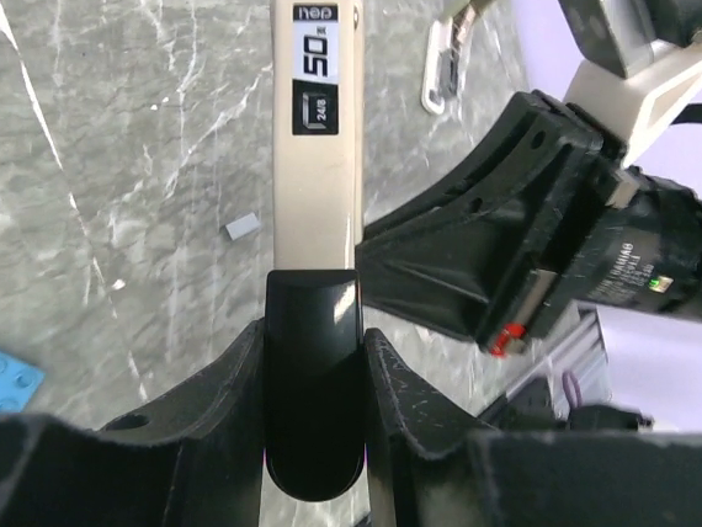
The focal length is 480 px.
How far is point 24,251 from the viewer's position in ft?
0.88

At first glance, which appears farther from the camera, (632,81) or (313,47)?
(632,81)

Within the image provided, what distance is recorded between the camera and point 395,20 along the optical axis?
1.624 feet

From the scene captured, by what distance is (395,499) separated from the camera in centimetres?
3.1

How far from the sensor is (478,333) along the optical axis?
0.699ft

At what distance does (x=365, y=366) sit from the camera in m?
0.12

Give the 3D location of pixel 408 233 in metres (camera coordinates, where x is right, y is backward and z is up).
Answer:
(0.024, -0.204, 0.013)

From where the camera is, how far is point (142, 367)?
0.994 feet

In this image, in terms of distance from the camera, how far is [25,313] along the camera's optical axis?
0.27m

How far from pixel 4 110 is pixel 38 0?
0.237 feet

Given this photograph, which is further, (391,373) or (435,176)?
(435,176)

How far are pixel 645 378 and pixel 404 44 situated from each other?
60.1 centimetres

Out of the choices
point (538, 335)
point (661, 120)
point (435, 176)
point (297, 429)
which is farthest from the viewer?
point (435, 176)

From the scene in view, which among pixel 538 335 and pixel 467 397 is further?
pixel 467 397

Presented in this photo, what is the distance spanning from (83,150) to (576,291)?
28.4 cm

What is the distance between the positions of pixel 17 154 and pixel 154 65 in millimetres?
107

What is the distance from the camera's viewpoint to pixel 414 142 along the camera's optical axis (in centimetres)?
49.7

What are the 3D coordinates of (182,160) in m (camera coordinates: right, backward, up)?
(-0.117, -0.334, 0.071)

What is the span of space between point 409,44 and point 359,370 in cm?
45.8

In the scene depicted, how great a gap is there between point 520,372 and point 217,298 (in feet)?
1.35

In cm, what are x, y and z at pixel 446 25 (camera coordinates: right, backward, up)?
(10.1, -51.7, 25.2)

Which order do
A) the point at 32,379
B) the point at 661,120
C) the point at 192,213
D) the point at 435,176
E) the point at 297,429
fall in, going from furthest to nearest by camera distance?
1. the point at 435,176
2. the point at 192,213
3. the point at 32,379
4. the point at 661,120
5. the point at 297,429

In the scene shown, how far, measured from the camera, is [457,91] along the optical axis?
55.6 cm
